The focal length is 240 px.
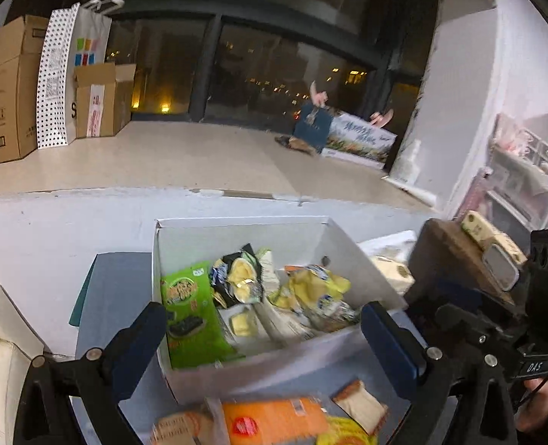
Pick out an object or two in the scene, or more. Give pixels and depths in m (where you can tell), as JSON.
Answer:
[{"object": "white cardboard box", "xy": [247, 372], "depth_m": 0.174}, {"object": "green seaweed pack", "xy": [190, 314], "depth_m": 0.265}, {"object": "white ledge", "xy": [92, 168], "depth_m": 0.337}, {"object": "orange pack", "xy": [270, 425], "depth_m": 0.174}, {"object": "dotted paper bag", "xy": [64, 74]}, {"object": "yellow-green garlic pea bag", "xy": [320, 295], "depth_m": 0.286}]

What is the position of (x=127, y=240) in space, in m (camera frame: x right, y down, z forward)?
(-0.256, 0.030, 0.352)

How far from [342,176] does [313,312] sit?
41.8cm

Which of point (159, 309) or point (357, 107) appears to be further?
point (357, 107)

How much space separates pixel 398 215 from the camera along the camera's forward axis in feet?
1.803

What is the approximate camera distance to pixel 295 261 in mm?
423

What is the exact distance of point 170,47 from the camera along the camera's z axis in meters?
0.585

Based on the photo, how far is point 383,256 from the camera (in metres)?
0.392

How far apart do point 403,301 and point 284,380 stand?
7.29 inches

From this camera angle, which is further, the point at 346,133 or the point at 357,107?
the point at 357,107

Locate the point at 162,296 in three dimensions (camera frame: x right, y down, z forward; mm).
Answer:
(-152, 101, 284)

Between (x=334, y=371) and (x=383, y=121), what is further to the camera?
(x=383, y=121)

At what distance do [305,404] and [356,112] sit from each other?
3.550 feet

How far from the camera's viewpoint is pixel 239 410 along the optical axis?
182 millimetres

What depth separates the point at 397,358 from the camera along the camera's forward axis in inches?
2.72

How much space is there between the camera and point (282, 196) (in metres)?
0.412

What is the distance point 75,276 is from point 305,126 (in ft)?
2.769

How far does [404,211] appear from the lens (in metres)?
0.550
